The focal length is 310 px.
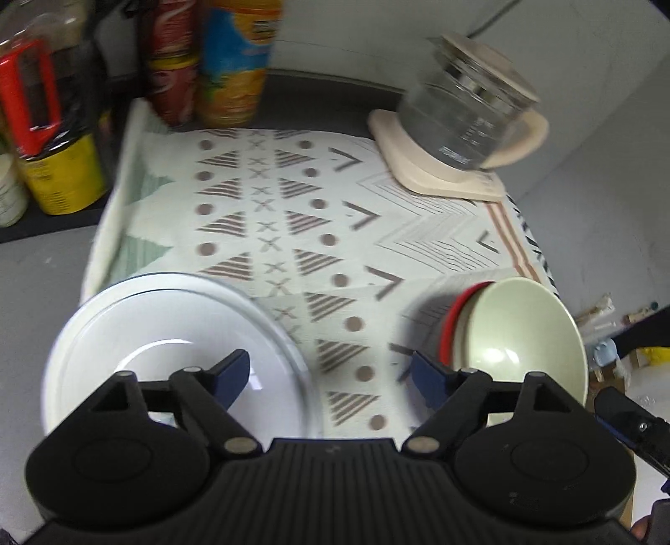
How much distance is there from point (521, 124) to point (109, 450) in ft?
1.700

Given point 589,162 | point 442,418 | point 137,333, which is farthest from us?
point 589,162

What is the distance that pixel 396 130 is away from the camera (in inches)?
14.78

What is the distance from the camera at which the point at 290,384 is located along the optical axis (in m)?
0.224

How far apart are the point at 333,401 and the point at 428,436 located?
0.674ft

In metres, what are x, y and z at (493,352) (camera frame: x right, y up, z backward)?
(0.157, -0.070, -0.274)

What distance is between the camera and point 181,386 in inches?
3.25

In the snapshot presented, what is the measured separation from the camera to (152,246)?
25.3 centimetres

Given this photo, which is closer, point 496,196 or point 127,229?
point 127,229

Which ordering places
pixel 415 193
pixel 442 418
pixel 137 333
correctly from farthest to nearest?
pixel 415 193, pixel 137 333, pixel 442 418

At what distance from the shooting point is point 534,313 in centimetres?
25.1

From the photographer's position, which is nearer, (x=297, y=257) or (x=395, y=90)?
(x=297, y=257)

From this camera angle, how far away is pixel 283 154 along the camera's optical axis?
341 millimetres

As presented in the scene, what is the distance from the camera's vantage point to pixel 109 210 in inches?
8.33

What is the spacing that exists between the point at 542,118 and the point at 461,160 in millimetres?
145

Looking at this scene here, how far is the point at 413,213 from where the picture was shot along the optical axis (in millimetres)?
371

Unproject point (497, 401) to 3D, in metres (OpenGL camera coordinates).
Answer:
(0.053, -0.039, -0.086)

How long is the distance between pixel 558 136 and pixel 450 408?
2.993ft

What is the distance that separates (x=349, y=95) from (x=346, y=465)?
46.3cm

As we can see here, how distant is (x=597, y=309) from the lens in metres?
0.573

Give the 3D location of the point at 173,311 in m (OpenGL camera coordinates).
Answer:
(-0.126, -0.024, -0.222)

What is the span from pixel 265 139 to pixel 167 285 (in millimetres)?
217

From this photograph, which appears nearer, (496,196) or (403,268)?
(403,268)
